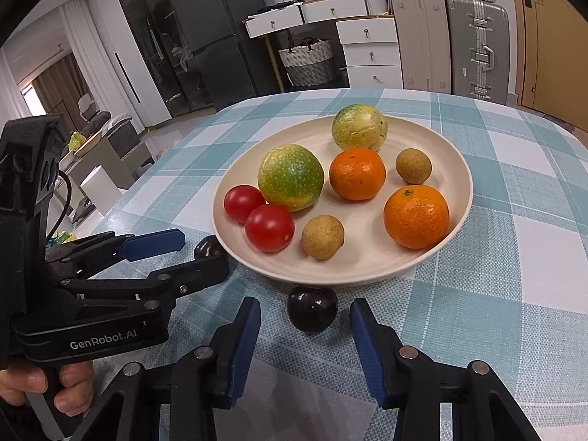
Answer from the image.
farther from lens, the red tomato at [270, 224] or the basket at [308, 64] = the basket
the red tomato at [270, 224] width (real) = 32 mm
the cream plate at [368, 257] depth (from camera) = 150 mm
